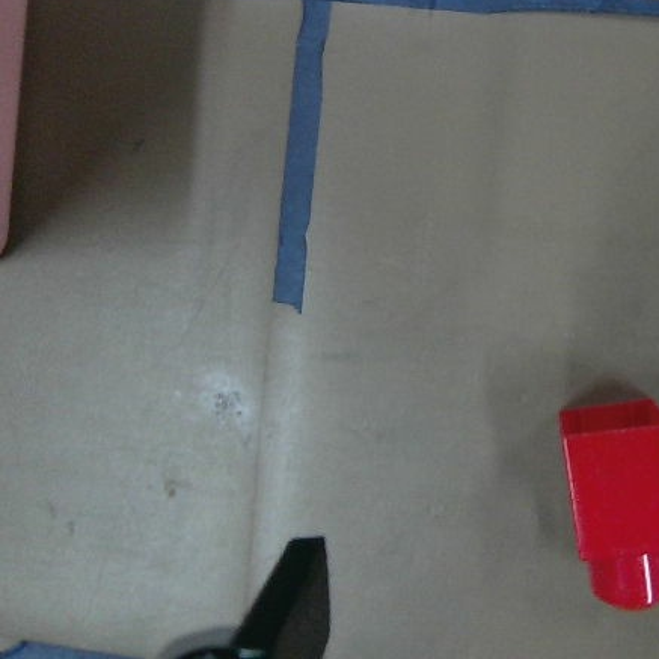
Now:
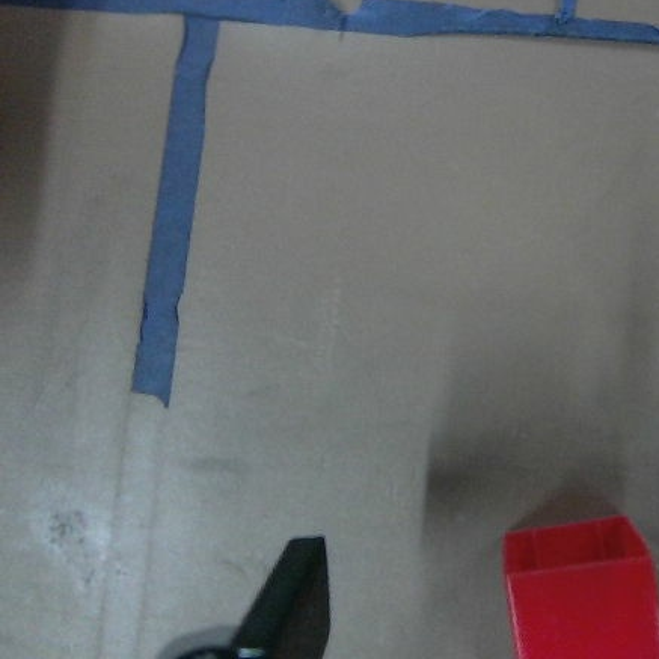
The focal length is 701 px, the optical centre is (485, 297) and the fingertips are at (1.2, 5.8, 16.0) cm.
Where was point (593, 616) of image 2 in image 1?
[627, 467]
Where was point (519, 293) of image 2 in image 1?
[572, 225]
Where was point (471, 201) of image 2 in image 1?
[535, 151]
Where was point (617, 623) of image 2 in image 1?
[644, 472]
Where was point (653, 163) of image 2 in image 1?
out of view
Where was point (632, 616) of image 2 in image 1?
[655, 467]
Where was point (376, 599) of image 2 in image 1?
[461, 458]
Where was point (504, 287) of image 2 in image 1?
[560, 220]
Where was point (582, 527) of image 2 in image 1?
[619, 406]
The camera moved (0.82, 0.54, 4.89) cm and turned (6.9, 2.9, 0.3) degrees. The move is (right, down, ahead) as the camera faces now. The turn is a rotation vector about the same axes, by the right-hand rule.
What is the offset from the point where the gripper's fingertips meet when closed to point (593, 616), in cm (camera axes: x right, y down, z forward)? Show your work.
Same point in image 1: (627, 467)
Lens distortion: small
Without the rotation = (627, 467) rotated by (-6.9, -2.9, -0.3) degrees = (596, 557)
Shift in y = 557 - 616 = -59 px
Pixels from centre = 557 - 297 = 260 px
Depth = (focal length * move down - pixels from centre * move ahead) / shift = (701 * 0.54 - 260 * 4.89) / (-59) = (378.54 - 1271.4) / (-59) = -892.86 / (-59) = 15.1 cm
Right of the camera = (x - centre x) * depth / focal length = (593 - 485) * 15.1 / 701 = 2.3 cm
Down from the camera = (y - centre y) * depth / focal length = (616 - 297) * 15.1 / 701 = 6.9 cm
Offset = (right, down, depth) - fingertips = (2.3, 6.9, 15.1) - (1.2, 5.8, 16.0) = (1.1, 1.1, -0.9) cm
Between the fingers? maybe
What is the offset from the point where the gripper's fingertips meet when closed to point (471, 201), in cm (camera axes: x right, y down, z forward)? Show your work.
Same point in image 1: (535, 151)
Lens distortion: small
Without the rotation = (535, 151) rotated by (-6.9, -2.9, -0.3) degrees = (498, 237)
Shift in y = 237 - 201 = 36 px
Pixels from centre = 237 - 297 = -60 px
Depth = (focal length * move down - pixels from centre * move ahead) / shift = (701 * 0.54 - (-60) * 4.89) / 36 = (378.54 - (-293.4)) / 36 = 671.94 / 36 = 18.7 cm
Right of the camera = (x - centre x) * depth / focal length = (471 - 485) * 18.7 / 701 = -0.4 cm
Down from the camera = (y - centre y) * depth / focal length = (201 - 297) * 18.7 / 701 = -2.6 cm
Offset = (right, down, depth) - fingertips = (-0.4, -2.6, 18.7) - (1.2, 5.8, 16.0) = (-1.6, -8.4, 2.7) cm
Between the fingers? no
